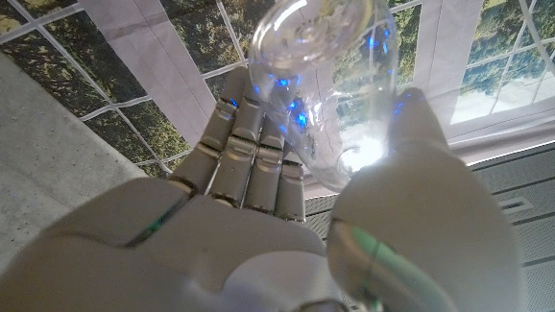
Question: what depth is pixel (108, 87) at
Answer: around 58.1 centimetres

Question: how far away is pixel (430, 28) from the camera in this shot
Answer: around 51.2 centimetres

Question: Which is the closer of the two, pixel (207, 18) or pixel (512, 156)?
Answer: pixel (207, 18)

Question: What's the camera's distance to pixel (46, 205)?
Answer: around 52.8 centimetres

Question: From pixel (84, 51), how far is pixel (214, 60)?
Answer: around 28.2 centimetres

